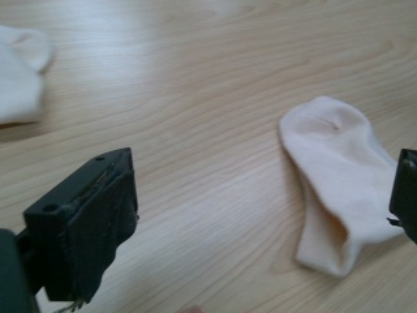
**Question:** Say which is nearer to the lens: the sock seen at (339, 170) or pixel (321, 62). Use a full sentence.
**Answer:** Between the sock seen at (339, 170) and pixel (321, 62), the one more in the foreground is the sock seen at (339, 170).

**Question:** Checking: how far is pixel (192, 294) from my camera right now? Tell me briefly.
**Answer:** The distance between the lens and pixel (192, 294) is 5.1 inches.

**Question:** Could you check if pixel (143, 137) is closer to the camera than 17 inches?
**Answer:** Yes

**Question:** Where along the depth axis is pixel (111, 33), counting from the camera? Tell me briefly.
**Answer:** The range from the camera to pixel (111, 33) is 9.1 inches.

**Question:** Is pixel (262, 193) more remote from the camera than pixel (415, 223)?
**Answer:** Yes

**Question:** Let me know the depth of pixel (151, 136). Tell me briefly.
**Answer:** The camera is separated from pixel (151, 136) by 7.0 inches.

**Question:** What's the length of the vector from pixel (111, 33) to the sock seen at (339, 170)? Use a full sentence.
**Answer:** Pixel (111, 33) and the sock seen at (339, 170) sit about 7.9 inches from each other.

